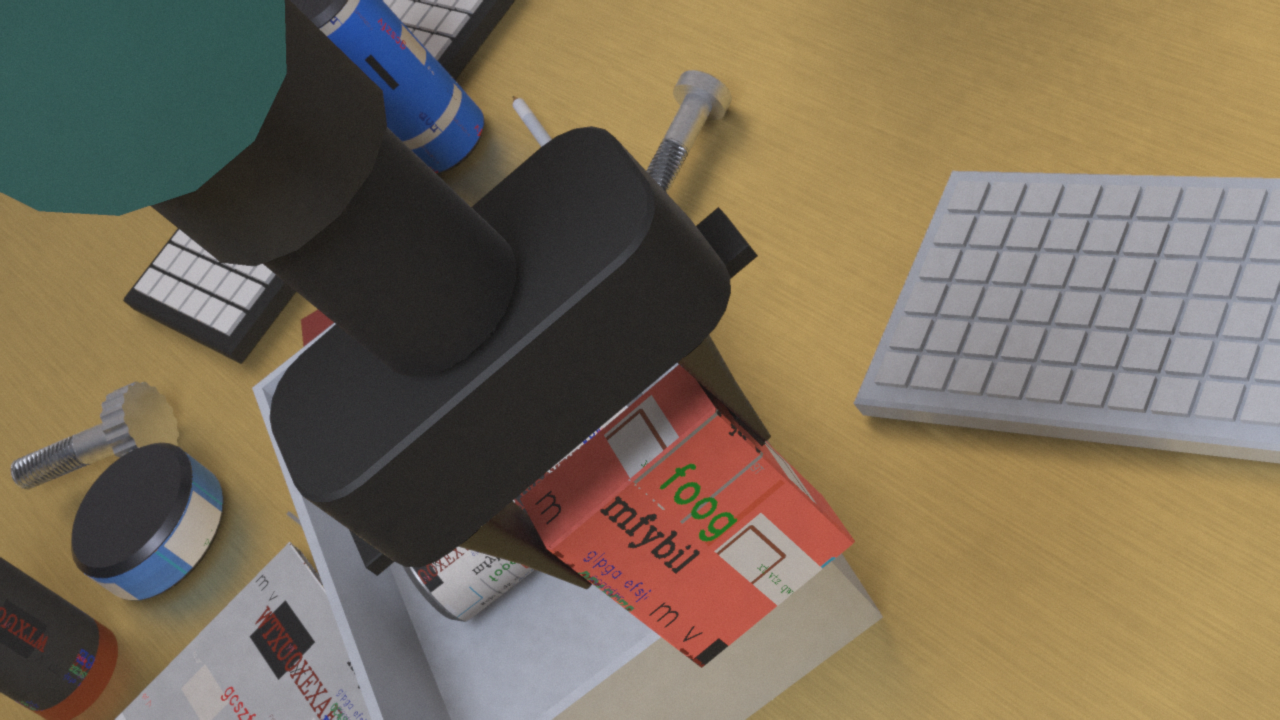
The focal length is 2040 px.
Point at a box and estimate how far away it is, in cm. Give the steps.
Location: (686, 518)
Edge pixels: (603, 591), (772, 448)
Size in pixels = √((772 − 603)² + (591 − 448)²) = 221 px
True size ≈ 6.3 cm
Distance from the camera = focal length × true size ÷ size in pixels = 2040 × 6.3 ÷ 221 = 58.2 cm
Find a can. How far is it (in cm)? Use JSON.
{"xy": [403, 79], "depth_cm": 113.8}
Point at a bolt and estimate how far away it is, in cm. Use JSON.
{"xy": [688, 122], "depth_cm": 106.9}
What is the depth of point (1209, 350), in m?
0.82
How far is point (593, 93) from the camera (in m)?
1.16
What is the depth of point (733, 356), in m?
0.98
